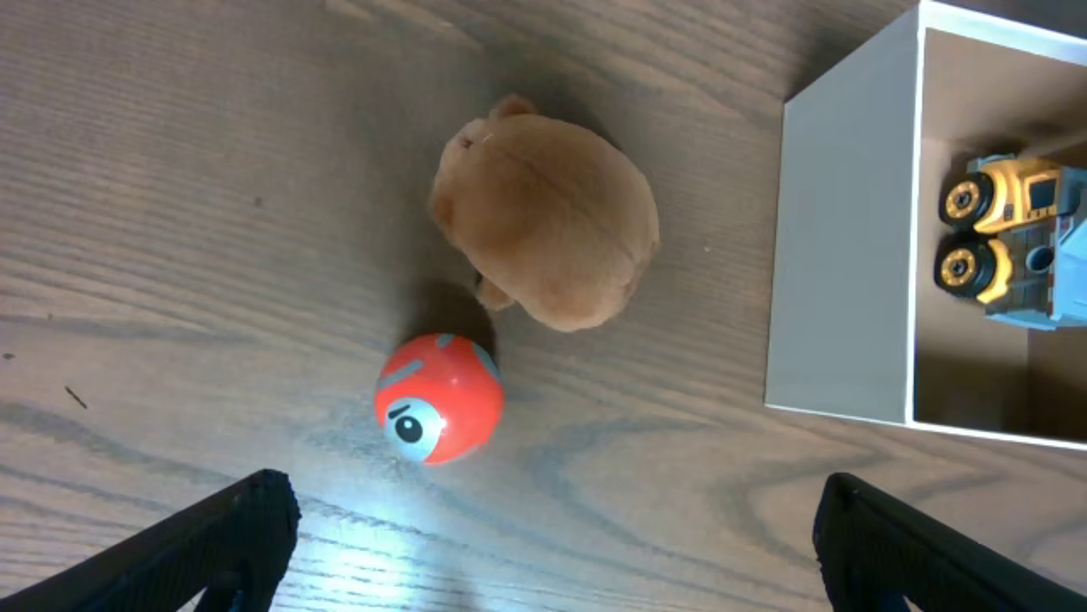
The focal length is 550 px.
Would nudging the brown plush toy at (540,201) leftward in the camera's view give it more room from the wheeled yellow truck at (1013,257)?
yes
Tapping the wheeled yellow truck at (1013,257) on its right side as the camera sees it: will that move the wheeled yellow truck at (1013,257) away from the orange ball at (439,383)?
no
